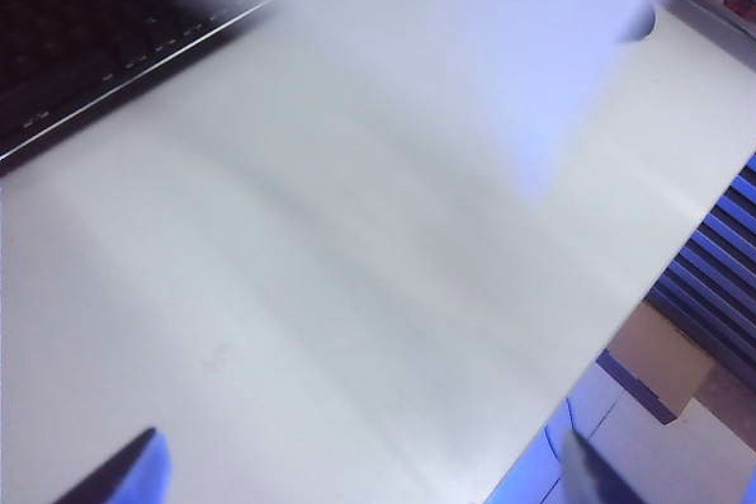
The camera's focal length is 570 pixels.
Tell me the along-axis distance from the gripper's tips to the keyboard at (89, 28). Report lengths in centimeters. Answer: Roughly 30.8 centimeters
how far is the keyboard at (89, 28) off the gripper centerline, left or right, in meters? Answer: Left by 0.200 meters
